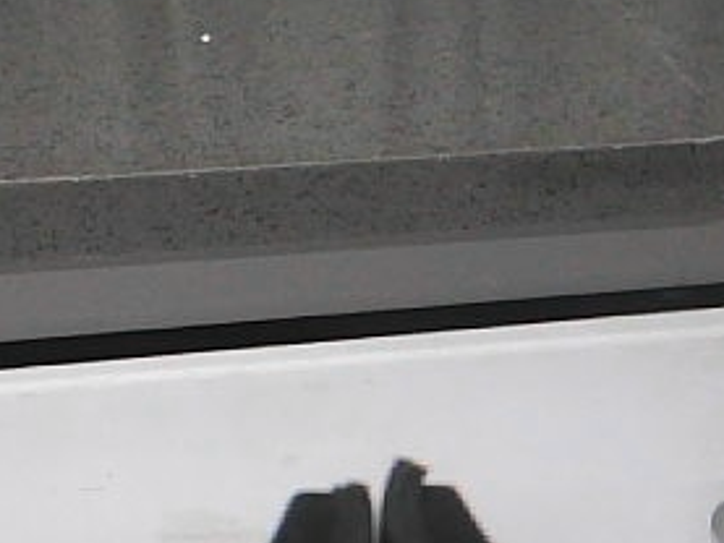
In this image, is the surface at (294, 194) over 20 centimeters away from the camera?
Yes.
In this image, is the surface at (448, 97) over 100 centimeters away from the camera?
No.
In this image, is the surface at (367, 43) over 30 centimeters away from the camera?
Yes.
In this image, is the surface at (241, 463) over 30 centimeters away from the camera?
Yes.
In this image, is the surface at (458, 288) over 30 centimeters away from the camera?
Yes.
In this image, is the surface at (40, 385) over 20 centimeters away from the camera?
Yes.
